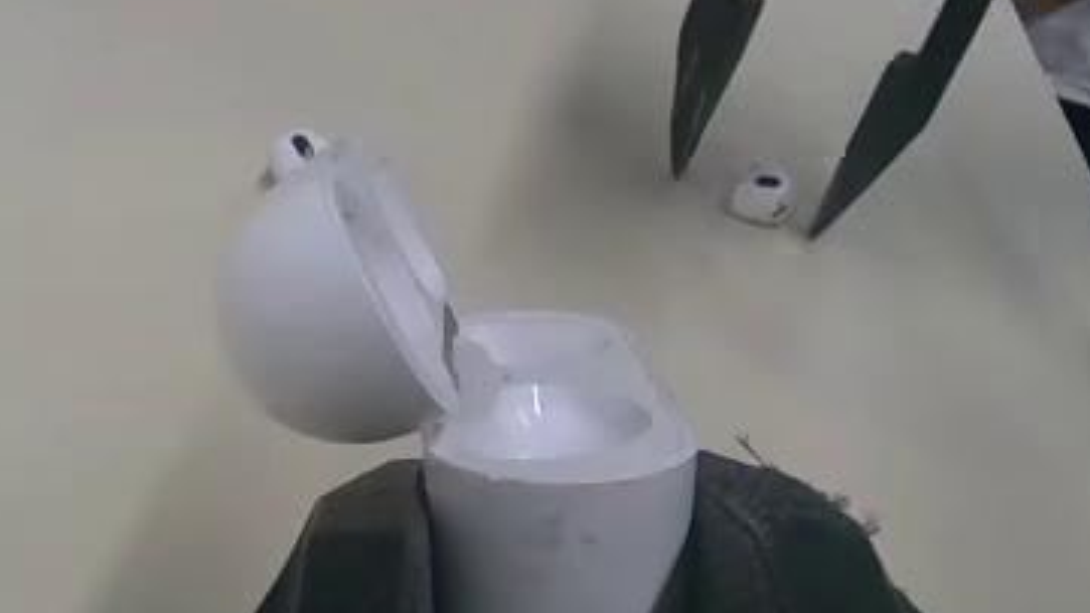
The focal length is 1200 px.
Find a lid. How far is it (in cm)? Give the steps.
Location: (342, 324)
Endpoints: (272, 188), (396, 436)
Size in the image = √((396 − 272)² + (436 − 188)²) = 277 px
Real size ≈ 2.0 cm
Depth = focal length × real size / size in the image = 1200 × 2.0 / 277 = 8.7 cm
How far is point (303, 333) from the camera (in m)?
0.086
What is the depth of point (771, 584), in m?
0.072
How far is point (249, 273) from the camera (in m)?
0.086
